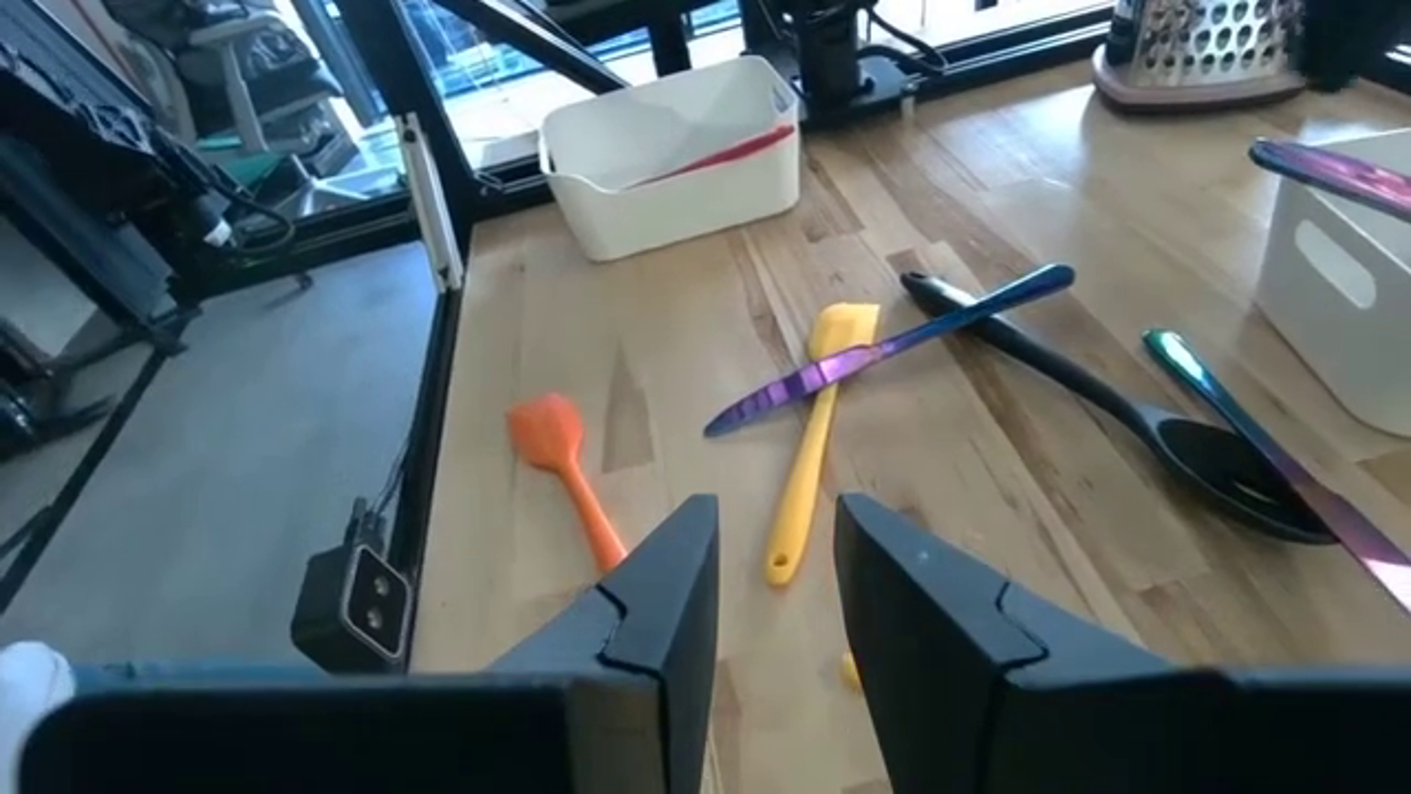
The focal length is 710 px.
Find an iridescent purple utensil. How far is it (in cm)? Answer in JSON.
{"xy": [1050, 279], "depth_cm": 40.6}
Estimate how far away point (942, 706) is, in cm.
6.9
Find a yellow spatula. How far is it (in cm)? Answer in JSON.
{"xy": [845, 327], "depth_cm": 44.5}
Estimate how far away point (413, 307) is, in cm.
217.0
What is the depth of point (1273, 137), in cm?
51.1
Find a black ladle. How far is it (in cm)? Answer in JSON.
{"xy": [1202, 453], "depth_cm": 32.2}
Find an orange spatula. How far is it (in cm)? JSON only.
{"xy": [545, 426], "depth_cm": 43.2}
